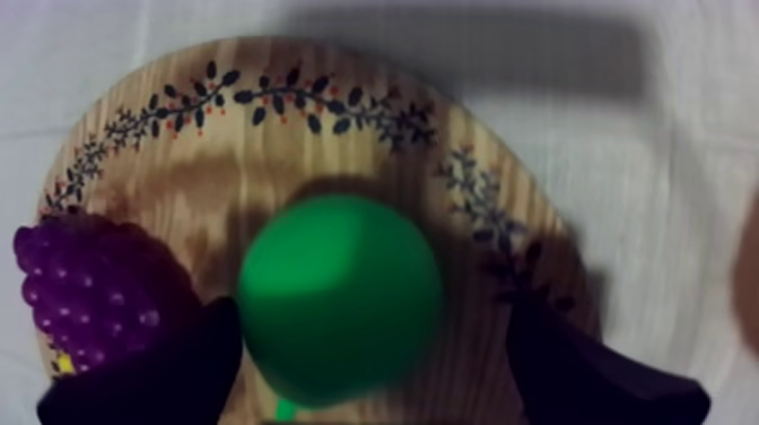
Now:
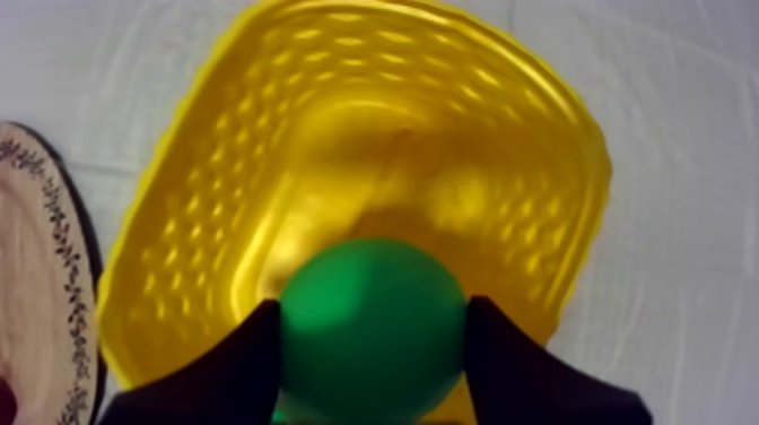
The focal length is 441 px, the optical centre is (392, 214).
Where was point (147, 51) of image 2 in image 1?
out of view
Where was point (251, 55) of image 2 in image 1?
out of view
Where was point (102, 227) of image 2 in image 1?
[583, 235]
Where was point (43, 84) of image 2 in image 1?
out of view
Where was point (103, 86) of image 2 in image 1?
out of view
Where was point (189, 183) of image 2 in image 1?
out of view
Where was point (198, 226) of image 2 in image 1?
out of view
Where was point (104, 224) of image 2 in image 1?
[588, 228]
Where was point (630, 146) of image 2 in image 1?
out of view
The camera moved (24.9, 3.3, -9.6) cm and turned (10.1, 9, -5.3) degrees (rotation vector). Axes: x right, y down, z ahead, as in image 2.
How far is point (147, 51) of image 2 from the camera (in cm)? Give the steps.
Same point in image 1: out of view, so can't triangulate
Estimated depth ~ 26.7 cm
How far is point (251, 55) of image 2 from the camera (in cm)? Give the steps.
Same point in image 1: out of view, so can't triangulate
Estimated depth ~ 18.2 cm
